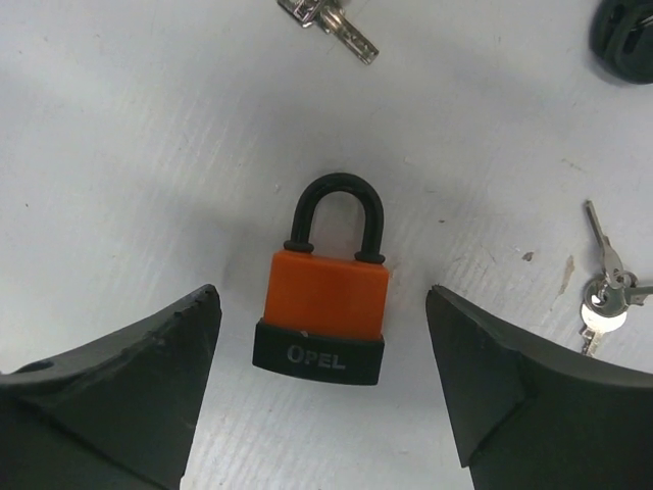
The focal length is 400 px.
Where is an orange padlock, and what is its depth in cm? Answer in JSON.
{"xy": [318, 329], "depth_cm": 13.7}
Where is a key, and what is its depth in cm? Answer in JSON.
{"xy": [613, 265], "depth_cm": 14.6}
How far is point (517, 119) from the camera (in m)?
0.142
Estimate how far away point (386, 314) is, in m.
0.156
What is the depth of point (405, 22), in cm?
14.0
